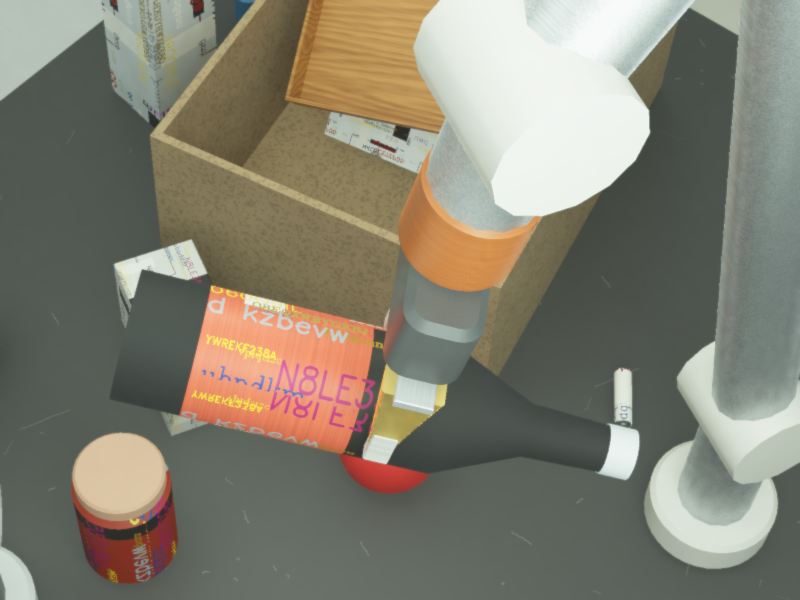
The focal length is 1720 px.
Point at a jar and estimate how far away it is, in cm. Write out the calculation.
Pixel: (124, 508)
Edge pixels: (77, 518), (172, 497)
Size in the image = √((172 - 77)² + (518 - 497)²) = 97 px
Physical size ≈ 6.9 cm
Depth = focal length × physical size / size in the image = 1720 × 6.9 / 97 = 122.4 cm
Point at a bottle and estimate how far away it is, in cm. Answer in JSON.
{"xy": [329, 385], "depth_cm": 95.0}
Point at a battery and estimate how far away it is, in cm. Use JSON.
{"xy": [623, 397], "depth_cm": 140.2}
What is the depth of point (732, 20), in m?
2.70
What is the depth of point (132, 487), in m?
1.22
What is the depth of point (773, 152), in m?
0.91
